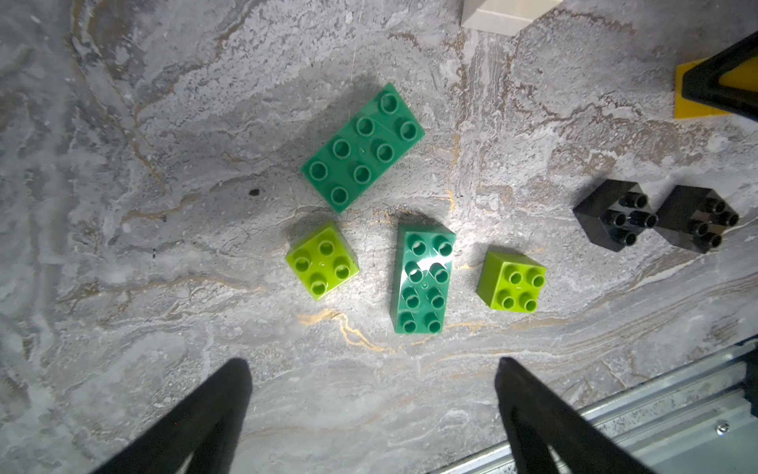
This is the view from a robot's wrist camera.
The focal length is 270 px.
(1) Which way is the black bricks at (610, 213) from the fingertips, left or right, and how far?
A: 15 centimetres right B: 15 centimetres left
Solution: A
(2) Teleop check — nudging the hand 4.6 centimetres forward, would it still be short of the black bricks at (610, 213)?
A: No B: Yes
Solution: B
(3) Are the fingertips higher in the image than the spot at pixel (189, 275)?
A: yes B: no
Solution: B
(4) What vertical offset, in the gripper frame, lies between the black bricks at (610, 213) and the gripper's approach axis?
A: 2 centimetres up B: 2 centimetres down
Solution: A
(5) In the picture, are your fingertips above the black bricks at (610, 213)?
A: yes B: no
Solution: B
